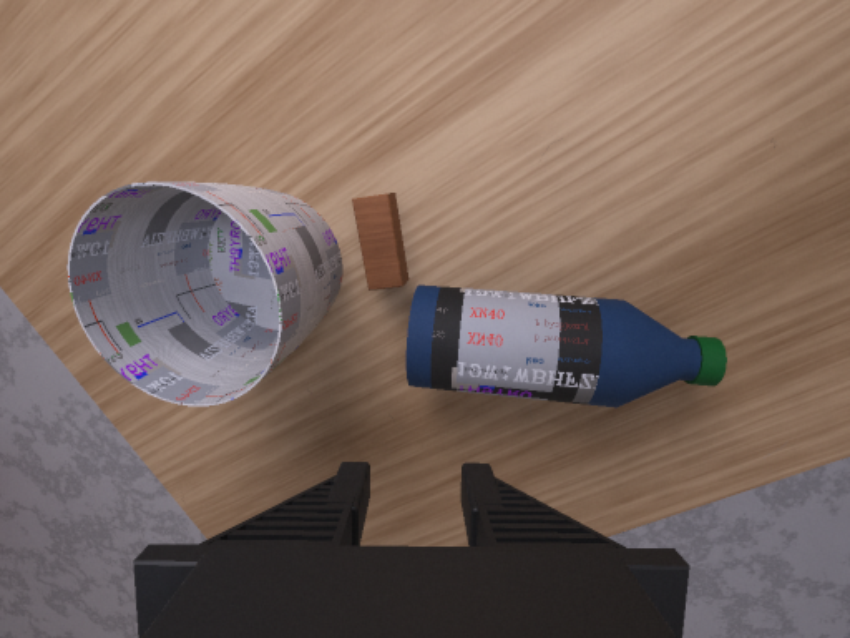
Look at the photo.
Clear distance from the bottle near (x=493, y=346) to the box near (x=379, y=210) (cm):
1.1
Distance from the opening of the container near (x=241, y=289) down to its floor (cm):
10.8
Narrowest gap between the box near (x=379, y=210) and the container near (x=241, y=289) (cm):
2.0
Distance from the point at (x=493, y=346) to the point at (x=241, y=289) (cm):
20.2
